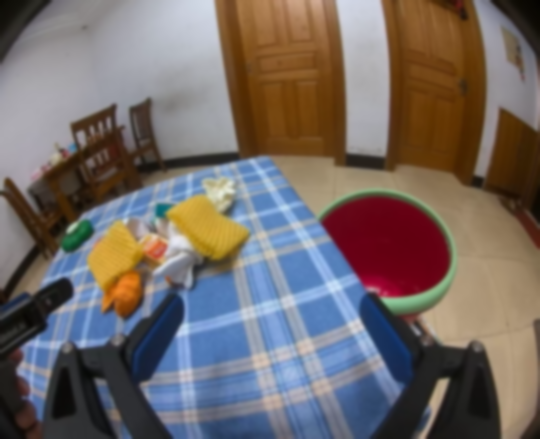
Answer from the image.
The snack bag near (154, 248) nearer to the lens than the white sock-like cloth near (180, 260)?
no
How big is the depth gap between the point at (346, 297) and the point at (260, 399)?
6.6 cm
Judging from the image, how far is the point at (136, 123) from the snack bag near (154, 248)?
251.3 cm
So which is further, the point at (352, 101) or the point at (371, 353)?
the point at (352, 101)
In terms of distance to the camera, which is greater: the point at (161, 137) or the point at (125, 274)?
the point at (161, 137)
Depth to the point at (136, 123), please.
195.8 cm
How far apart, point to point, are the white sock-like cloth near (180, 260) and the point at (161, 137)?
242.1 cm
